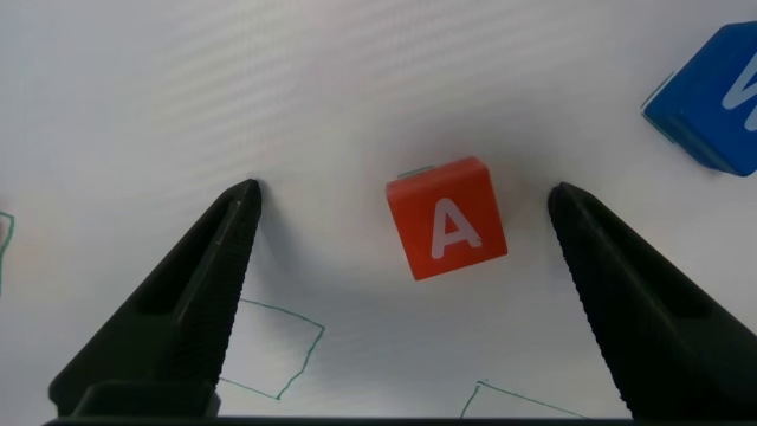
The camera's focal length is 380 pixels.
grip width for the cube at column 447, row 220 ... 3 centimeters
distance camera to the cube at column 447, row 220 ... 11 centimeters
